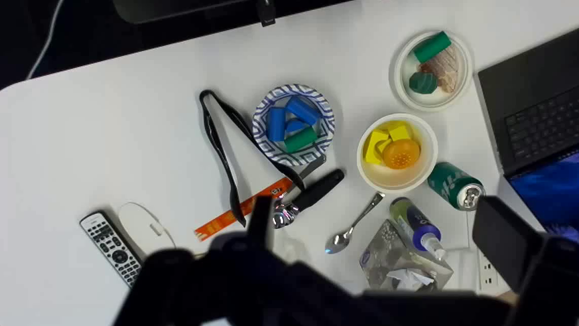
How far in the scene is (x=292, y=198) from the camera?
2.499 ft

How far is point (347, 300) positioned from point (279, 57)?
0.637m

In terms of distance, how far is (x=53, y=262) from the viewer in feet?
2.516

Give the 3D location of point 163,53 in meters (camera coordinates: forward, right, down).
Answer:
(0.666, -0.219, -0.193)

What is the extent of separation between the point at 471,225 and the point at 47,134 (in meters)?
0.868

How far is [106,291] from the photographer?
794 mm

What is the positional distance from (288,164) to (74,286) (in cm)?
51.6

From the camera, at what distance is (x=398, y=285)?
0.677m

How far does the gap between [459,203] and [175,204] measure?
540 millimetres

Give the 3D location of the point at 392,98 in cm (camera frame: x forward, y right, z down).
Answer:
(71.4, 20.0, -12.5)

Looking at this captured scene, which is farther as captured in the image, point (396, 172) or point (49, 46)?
point (49, 46)

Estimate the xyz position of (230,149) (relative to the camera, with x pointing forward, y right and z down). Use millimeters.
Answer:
(729, -114, -27)

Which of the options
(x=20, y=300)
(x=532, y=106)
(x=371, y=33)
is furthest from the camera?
(x=20, y=300)

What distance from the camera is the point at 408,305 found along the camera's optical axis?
0.297 feet

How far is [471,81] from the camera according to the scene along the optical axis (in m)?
0.715

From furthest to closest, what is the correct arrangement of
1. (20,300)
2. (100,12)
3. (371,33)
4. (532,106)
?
(100,12)
(20,300)
(532,106)
(371,33)

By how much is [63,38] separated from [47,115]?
2.956 feet

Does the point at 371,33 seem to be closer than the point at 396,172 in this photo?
Yes

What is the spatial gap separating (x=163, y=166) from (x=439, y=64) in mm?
556

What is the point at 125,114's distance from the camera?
693 mm

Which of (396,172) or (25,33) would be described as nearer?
(396,172)

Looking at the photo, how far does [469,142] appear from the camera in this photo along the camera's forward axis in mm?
751

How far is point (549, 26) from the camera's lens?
69.3cm
